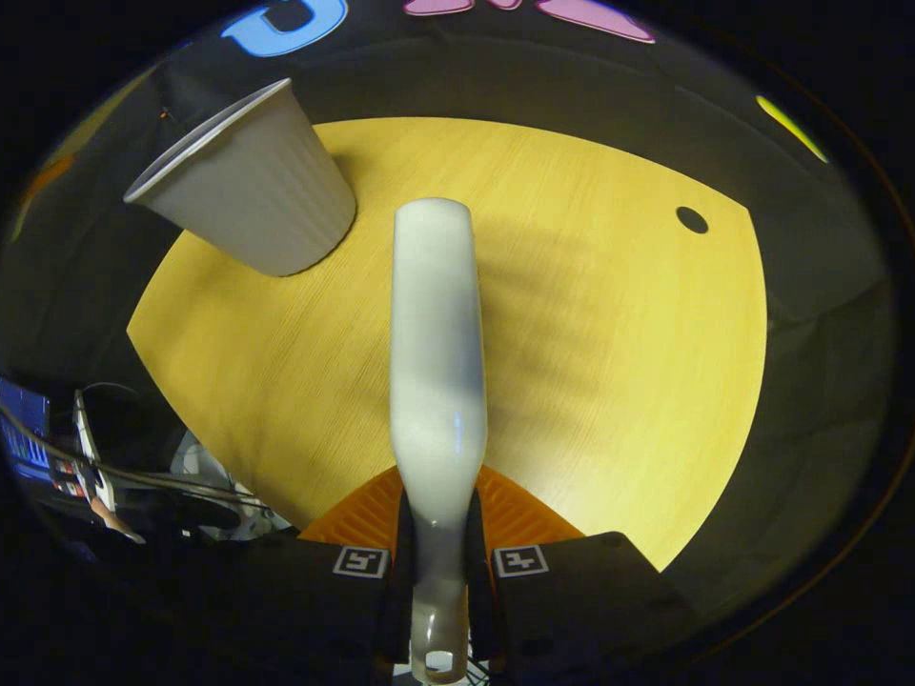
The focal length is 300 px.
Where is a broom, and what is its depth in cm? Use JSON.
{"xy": [438, 362], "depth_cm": 9.2}
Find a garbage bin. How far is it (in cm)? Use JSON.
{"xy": [249, 191], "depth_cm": 15.1}
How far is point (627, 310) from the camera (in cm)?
19.8
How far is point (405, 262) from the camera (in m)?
0.10
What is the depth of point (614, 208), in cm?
22.0
